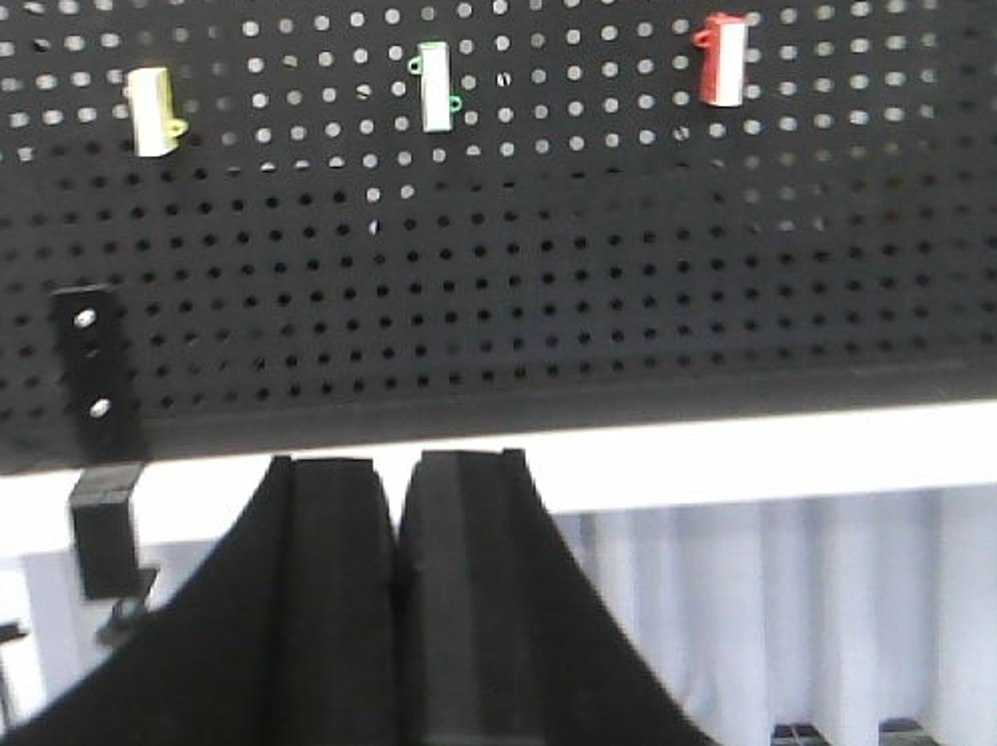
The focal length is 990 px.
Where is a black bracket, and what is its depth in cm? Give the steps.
Pixel: (85, 311)
Edge pixels: (91, 287), (117, 599)
Apparent size = sqrt((117 - 91)^2 + (599 - 287)^2) = 313 px
Physical size ≈ 15.1 cm
Depth = focal length * physical size / apparent size = 990 * 15.1 / 313 = 47.8 cm
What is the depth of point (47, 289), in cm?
47.8
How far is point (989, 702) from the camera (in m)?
1.344
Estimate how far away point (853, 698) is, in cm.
135.2
